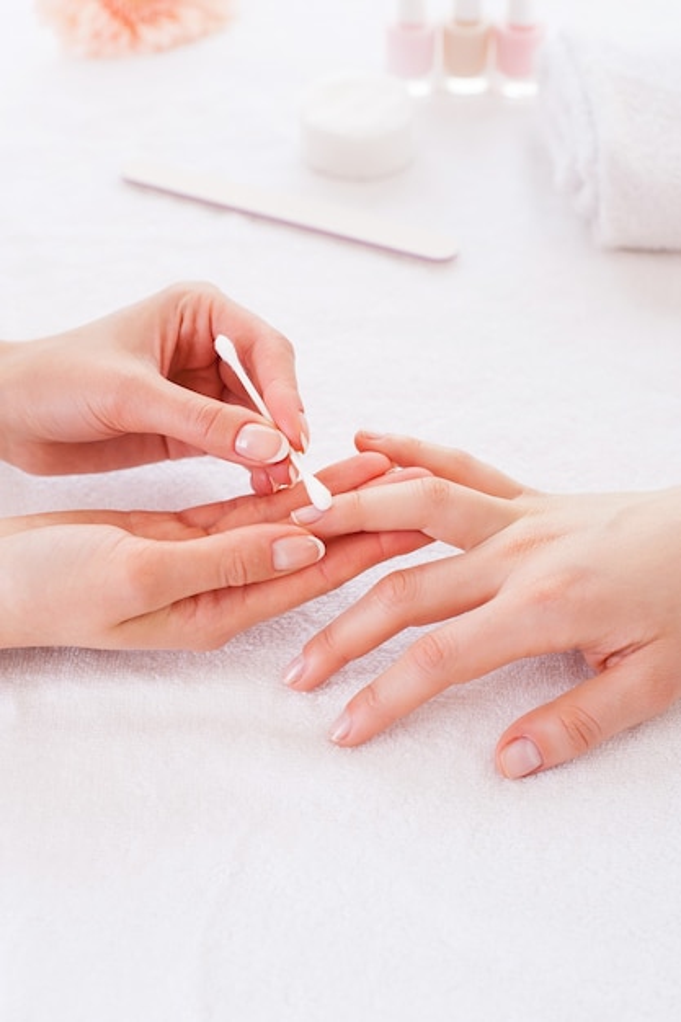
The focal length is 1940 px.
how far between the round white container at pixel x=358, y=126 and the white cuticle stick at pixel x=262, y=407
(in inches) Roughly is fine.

11

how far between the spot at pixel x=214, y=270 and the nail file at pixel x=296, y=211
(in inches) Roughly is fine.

2

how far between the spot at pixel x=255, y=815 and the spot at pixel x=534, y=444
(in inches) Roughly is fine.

9

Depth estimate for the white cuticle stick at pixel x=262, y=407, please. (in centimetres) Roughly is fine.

71

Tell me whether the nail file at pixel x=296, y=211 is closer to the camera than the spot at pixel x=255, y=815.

No.

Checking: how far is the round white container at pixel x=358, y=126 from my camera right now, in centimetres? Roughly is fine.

95

